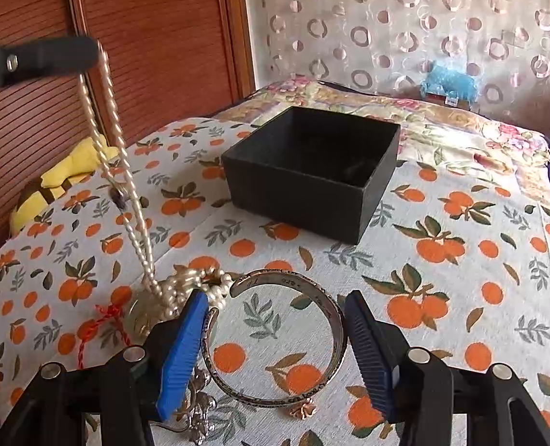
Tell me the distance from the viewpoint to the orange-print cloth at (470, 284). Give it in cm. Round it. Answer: It's about 19 centimetres away.
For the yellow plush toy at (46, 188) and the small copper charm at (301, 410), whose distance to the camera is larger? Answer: The farther one is the yellow plush toy.
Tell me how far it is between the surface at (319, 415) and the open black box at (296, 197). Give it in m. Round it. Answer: My estimate is 0.16 metres.
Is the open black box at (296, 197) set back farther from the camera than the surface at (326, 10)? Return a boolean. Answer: False
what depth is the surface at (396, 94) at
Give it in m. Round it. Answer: The depth is 1.83 metres.
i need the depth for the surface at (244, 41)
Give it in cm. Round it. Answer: Close to 201 centimetres.
